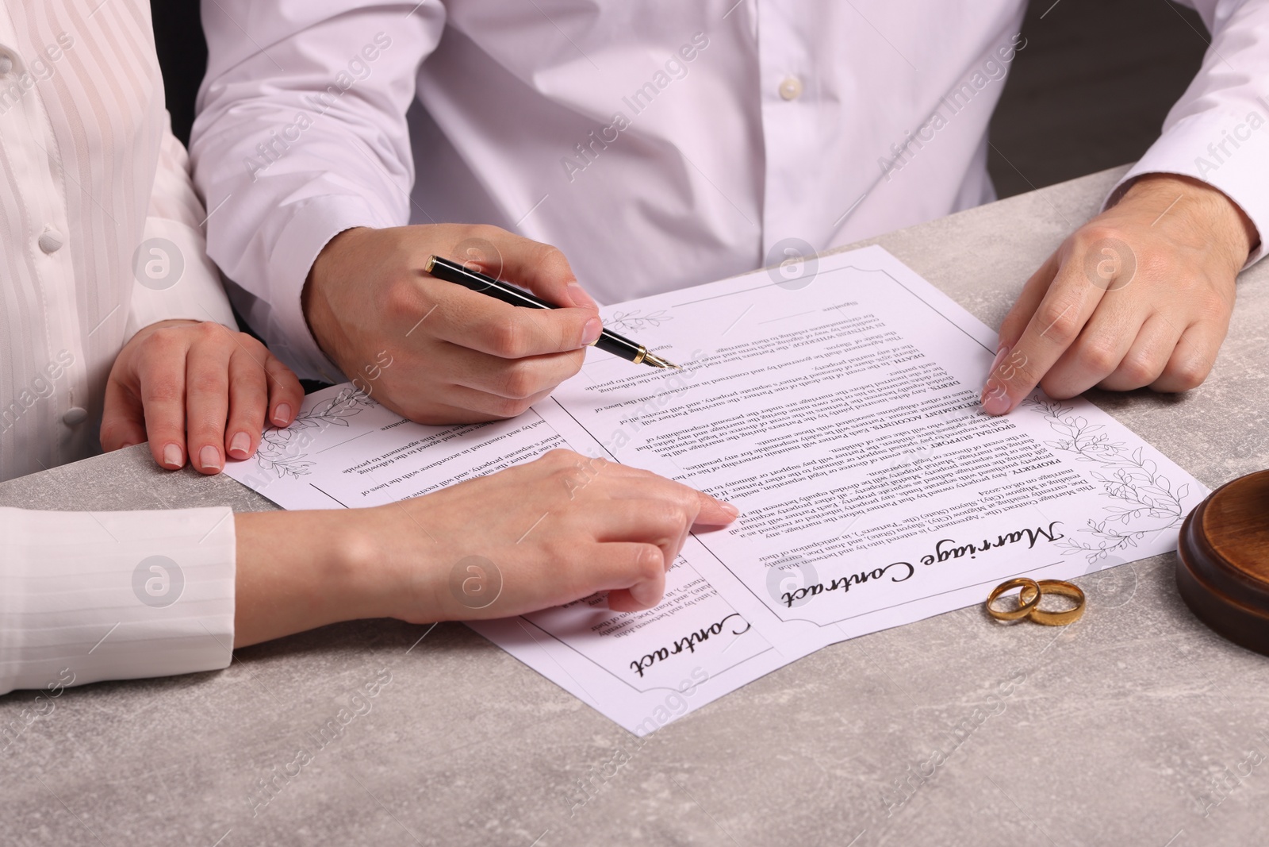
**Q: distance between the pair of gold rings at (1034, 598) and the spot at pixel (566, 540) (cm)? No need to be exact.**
19 cm.

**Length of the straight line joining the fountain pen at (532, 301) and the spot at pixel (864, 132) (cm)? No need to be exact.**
38 cm.

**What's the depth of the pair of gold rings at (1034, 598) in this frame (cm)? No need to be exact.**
61 cm.

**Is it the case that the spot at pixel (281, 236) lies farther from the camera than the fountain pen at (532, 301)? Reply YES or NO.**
YES.

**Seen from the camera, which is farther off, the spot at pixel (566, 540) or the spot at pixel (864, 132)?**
The spot at pixel (864, 132).

